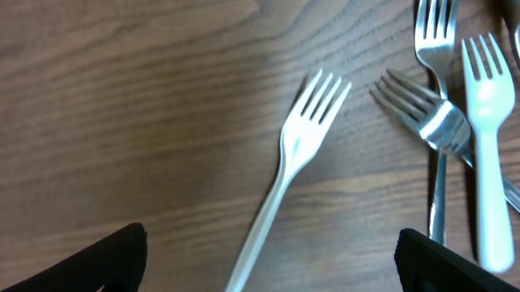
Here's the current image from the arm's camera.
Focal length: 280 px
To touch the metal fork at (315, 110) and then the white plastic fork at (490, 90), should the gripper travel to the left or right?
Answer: right
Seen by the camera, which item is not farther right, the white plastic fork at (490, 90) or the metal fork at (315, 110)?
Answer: the metal fork
